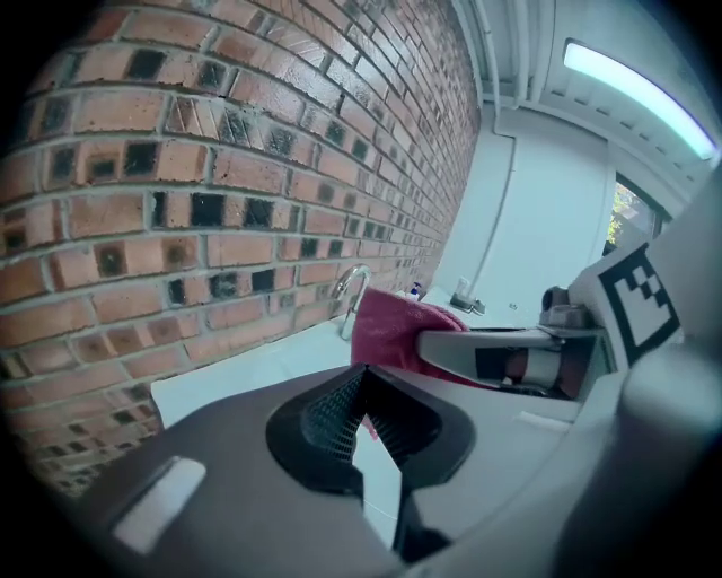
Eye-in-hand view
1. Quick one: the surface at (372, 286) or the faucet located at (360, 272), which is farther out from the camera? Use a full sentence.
In this photo, of the faucet located at (360, 272) and the surface at (372, 286), the more distant one is the surface at (372, 286).
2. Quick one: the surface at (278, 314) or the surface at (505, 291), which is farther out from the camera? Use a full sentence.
In this photo, of the surface at (505, 291) and the surface at (278, 314), the more distant one is the surface at (505, 291).
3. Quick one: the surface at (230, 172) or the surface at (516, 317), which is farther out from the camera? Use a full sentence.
In this photo, of the surface at (516, 317) and the surface at (230, 172), the more distant one is the surface at (516, 317).
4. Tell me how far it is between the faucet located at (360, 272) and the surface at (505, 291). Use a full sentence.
Going straight from the faucet located at (360, 272) to the surface at (505, 291) covers 149.6cm.
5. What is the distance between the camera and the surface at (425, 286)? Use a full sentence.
The surface at (425, 286) has a depth from the camera of 148.6cm.
